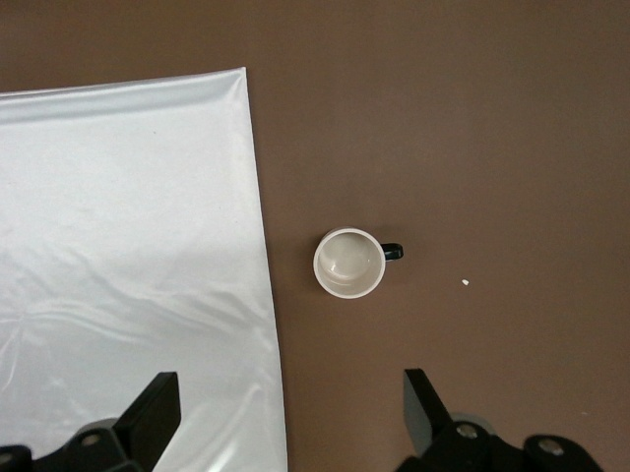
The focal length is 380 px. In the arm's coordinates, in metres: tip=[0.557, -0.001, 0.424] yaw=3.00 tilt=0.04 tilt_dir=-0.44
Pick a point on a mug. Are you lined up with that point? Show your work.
Mug: pixel (348, 261)
Where the gripper would land: (317, 255)
Offset right in the picture: about 0.046 m
Offset up in the picture: about -0.022 m
Picture right, in the arm's axes = (cos(yaw), sin(yaw)) = (cos(3.00), sin(3.00)) = (-0.990, 0.141)
Picture up, in the arm's axes = (-sin(yaw), cos(yaw)) = (-0.141, -0.990)
Move = offset right * picture right + offset up * picture up = 0.046 * (-0.990, 0.141) + (-0.022) * (-0.141, -0.990) = (-0.042, 0.028) m
New position = tip + move = (0.557, -0.001) + (-0.042, 0.028) = (0.515, 0.027) m
Distance to move = sqrt((-0.042)^2 + 0.028^2) = 0.050 m
Lined up (within 0.02 m)? 0.050 >= 0.02, so no
